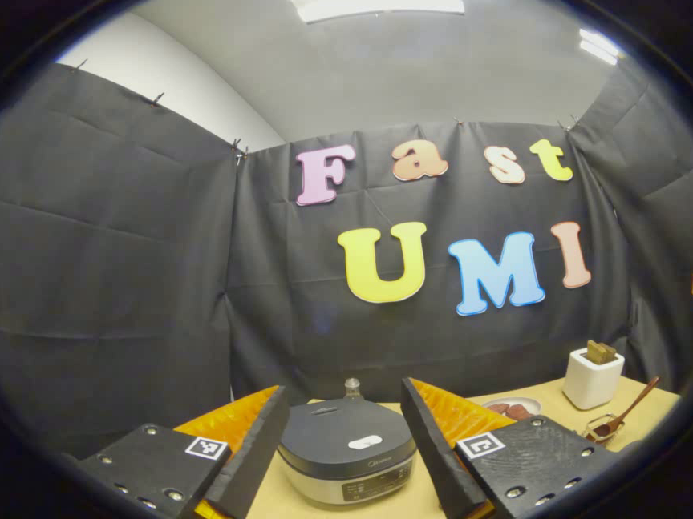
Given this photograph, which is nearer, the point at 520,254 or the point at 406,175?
the point at 520,254

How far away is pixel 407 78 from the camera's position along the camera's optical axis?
2105 mm

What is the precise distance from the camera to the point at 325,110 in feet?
9.134

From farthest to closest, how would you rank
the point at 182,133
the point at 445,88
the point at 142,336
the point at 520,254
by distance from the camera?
1. the point at 445,88
2. the point at 182,133
3. the point at 520,254
4. the point at 142,336

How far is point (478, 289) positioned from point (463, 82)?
269.7 centimetres

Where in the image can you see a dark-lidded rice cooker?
[347,456]

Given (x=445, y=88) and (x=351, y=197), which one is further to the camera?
(x=445, y=88)

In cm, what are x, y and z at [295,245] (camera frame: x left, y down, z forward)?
(23.0, -7.2, 113.8)

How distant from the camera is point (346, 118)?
2.921 metres

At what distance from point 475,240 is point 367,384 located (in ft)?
2.603

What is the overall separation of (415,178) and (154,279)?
1217 millimetres

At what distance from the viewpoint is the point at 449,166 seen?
1067mm

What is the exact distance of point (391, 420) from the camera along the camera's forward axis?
410 millimetres

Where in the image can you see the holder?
(592,376)

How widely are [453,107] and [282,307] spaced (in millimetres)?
3143

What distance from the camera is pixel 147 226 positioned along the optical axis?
790mm

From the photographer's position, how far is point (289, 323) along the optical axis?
3.451 feet

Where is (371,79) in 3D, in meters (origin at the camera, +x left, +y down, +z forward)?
(-0.294, -2.274, 2.182)

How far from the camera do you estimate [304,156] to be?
1.279 m
